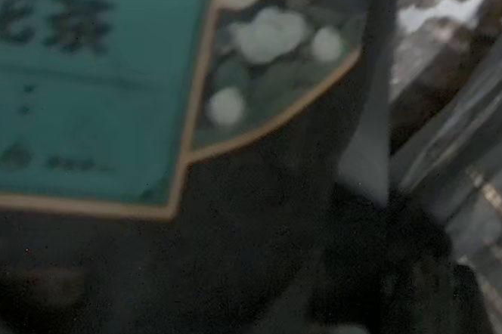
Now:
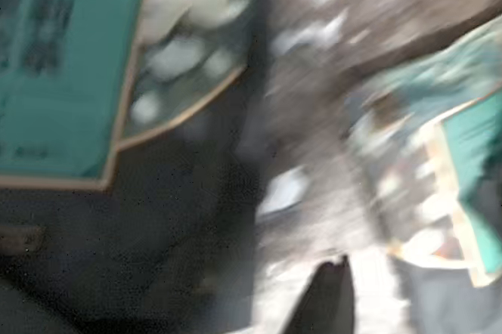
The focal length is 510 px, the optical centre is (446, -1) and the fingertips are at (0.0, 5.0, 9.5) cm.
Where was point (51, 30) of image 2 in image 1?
out of view
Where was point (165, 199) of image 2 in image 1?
[253, 235]
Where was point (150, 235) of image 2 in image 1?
[232, 285]
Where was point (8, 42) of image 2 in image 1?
[31, 0]
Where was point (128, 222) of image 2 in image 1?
[201, 266]
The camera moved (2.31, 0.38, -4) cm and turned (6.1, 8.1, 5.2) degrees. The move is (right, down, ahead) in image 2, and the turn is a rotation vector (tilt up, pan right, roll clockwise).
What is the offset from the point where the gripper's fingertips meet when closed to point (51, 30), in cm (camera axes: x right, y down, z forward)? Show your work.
Same point in image 1: out of view, so can't triangulate
Depth ≈ 9.6 cm
Right of the camera = (x − centre x) × depth ÷ focal length = (51 − 446) × 9.6 ÷ 510 = -7.4 cm
Down from the camera = (y − centre y) × depth ÷ focal length = (30 − (-1)) × 9.6 ÷ 510 = 0.6 cm
Offset = (right, down, depth) − fingertips = (-7.4, 0.6, 9.6) − (0.0, 5.0, 9.5) = (-7.4, -4.4, 0.1) cm
Between the fingers? no
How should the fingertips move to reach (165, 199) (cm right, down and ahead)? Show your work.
Same point in image 1: (253, 235)
Lens distortion: small
Corrected for the turn = (253, 235) rotated by (-6.1, -8.1, -5.2) degrees = (178, 346)
Disparity in y = 346 − 199 = 147 px
Pixels from centre = 346 − (-1) = 347 px
Depth = (focal length × move down − pixels from centre × move ahead) ÷ disparity = (510 × 0.38 − 347 × (-4)) ÷ 147 = (193.8 − (-1388)) ÷ 147 = 1581.8 ÷ 147 = 10.8 cm
Right of the camera ≈ -6.0 cm
Down from the camera ≈ 3.9 cm
Offset = (right, down, depth) − fingertips = (-6.0, 3.9, 10.8) − (0.0, 5.0, 9.5) = (-6.0, -1.1, 1.3) cm
Between the fingers? no
